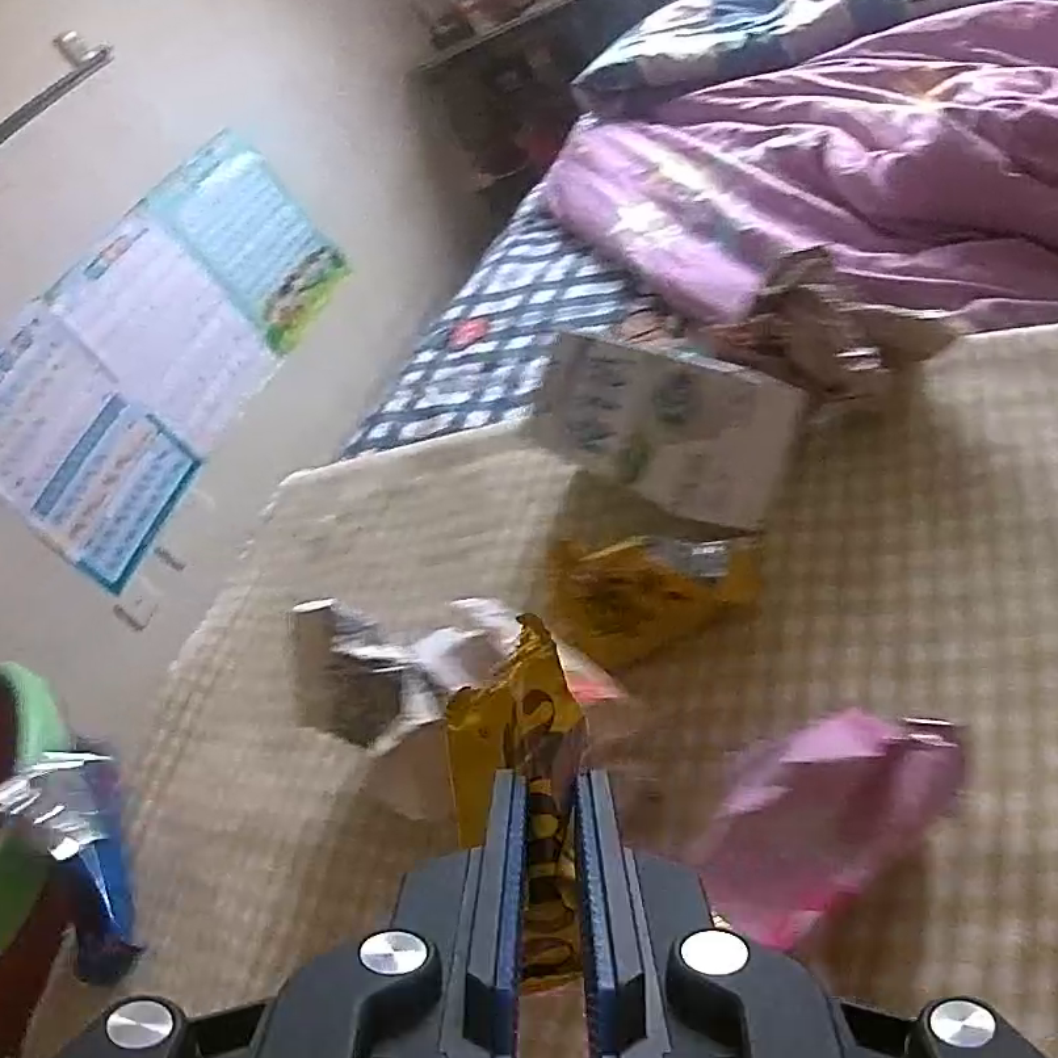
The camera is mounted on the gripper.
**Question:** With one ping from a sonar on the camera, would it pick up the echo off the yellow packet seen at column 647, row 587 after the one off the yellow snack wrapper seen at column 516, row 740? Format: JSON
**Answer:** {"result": "yes"}

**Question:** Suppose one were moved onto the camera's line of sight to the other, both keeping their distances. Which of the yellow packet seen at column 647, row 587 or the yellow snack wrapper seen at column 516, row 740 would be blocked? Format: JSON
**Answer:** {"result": "the yellow packet"}

